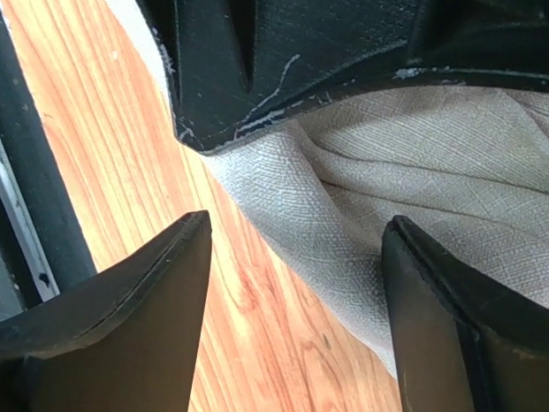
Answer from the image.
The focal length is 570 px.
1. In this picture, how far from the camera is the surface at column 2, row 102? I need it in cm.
22.9
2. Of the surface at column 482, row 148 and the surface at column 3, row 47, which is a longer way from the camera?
surface at column 3, row 47
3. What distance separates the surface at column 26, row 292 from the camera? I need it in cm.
23.7
